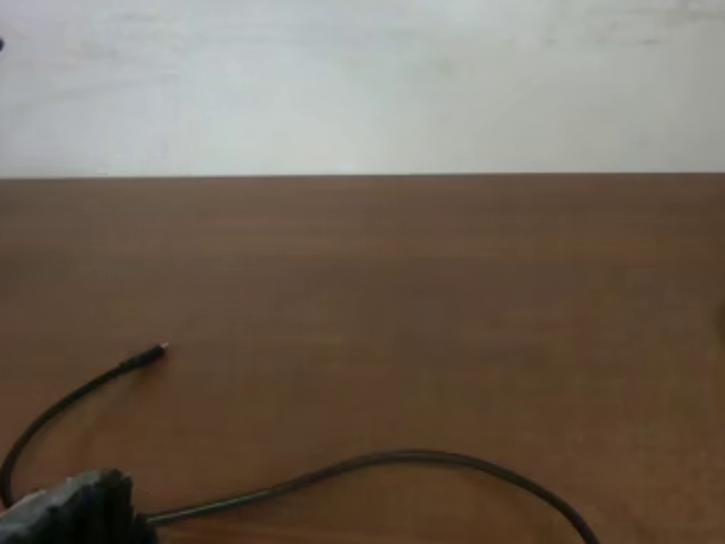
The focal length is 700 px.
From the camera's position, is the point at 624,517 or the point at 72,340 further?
the point at 72,340

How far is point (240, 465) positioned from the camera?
353 millimetres

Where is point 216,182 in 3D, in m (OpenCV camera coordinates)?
(-0.131, -0.083, 0.674)

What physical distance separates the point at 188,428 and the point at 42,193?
40.8cm

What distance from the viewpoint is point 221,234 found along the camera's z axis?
22.89 inches

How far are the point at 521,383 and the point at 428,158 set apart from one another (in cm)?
30.6

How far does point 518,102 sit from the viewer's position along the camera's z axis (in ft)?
1.922

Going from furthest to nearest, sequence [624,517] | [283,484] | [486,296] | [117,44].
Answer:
[117,44]
[486,296]
[283,484]
[624,517]

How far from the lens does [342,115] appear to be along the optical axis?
63.0 centimetres

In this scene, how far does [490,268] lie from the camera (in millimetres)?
482

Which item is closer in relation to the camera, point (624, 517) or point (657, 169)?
point (624, 517)

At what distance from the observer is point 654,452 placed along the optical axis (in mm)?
317

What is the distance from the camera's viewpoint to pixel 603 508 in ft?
0.967

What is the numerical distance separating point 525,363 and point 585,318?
0.190 ft

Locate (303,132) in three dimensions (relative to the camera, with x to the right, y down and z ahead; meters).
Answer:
(-0.051, -0.126, 0.647)

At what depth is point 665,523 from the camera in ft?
0.928

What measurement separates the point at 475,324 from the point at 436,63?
26.2 cm

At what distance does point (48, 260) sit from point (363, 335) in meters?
0.281

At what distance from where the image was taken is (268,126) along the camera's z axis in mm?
651

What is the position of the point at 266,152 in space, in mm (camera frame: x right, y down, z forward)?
(-86, -111, 665)

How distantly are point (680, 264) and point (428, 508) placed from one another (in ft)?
0.856

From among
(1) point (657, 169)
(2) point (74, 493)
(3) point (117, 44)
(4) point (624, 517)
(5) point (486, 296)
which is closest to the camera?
(2) point (74, 493)

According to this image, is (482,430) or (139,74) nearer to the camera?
(482,430)
